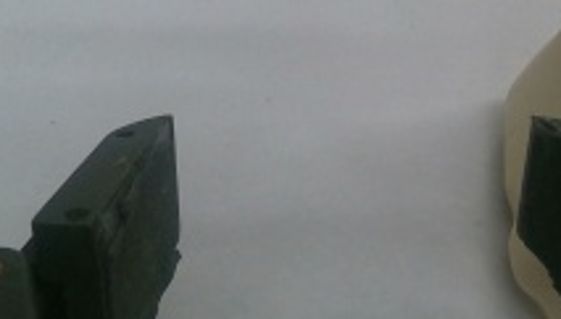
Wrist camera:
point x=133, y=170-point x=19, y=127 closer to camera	Point x=133, y=170
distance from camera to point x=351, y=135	16 cm
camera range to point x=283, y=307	14 cm
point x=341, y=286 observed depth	14 cm
